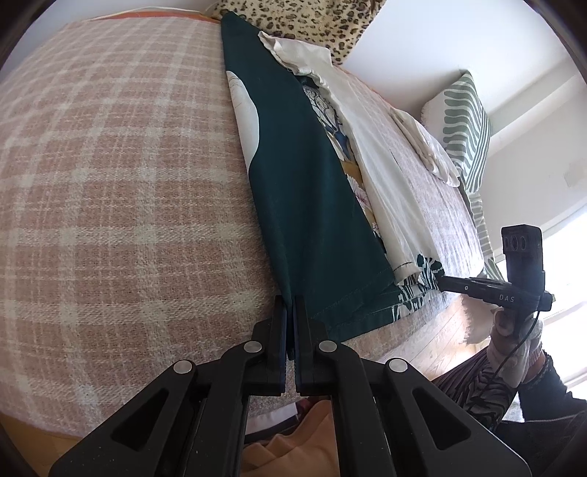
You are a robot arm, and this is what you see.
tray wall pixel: tray wall not found
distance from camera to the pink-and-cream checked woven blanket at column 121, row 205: 3.8 in
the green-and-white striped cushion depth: 24.1 in
